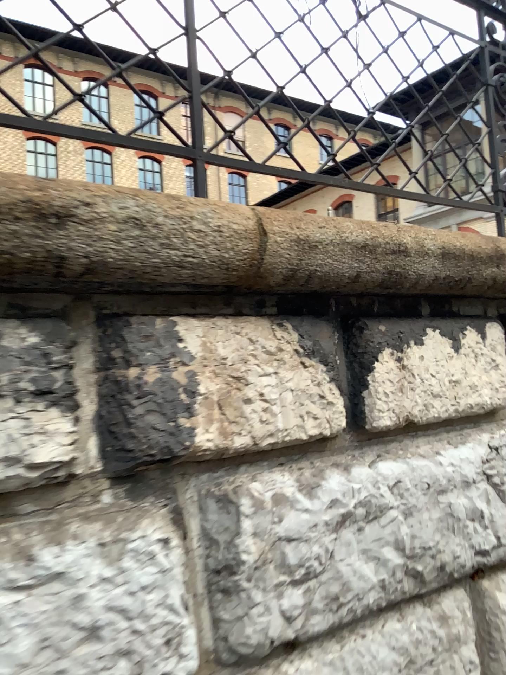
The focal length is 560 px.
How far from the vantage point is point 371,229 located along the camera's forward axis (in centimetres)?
144

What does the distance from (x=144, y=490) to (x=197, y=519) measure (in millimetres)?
153

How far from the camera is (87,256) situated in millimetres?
1041

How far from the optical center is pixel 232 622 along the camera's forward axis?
125 cm

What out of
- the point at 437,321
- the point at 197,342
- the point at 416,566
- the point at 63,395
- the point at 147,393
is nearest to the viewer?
the point at 63,395

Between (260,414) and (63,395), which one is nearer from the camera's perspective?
(63,395)

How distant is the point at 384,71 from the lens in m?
1.89

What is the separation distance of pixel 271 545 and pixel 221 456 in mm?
234

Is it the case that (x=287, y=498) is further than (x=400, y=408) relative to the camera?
No

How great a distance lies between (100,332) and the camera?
1.19 m

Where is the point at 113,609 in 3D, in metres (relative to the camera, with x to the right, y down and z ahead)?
(-0.27, 0.53, 1.07)

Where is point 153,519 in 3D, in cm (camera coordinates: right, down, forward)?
(-21, 40, 117)

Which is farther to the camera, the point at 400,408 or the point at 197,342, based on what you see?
the point at 400,408

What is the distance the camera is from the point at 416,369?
168cm

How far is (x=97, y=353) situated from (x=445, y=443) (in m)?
1.15

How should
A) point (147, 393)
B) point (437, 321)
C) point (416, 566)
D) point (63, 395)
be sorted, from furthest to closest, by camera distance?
point (437, 321)
point (416, 566)
point (147, 393)
point (63, 395)

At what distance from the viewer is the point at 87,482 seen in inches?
46.5

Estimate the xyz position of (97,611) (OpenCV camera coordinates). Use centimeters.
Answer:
(-29, 53, 105)

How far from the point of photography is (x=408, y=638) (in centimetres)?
149

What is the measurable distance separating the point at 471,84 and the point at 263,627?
2009mm

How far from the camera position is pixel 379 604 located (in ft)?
4.78

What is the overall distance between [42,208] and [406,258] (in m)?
0.96

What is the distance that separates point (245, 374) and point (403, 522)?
2.05 ft
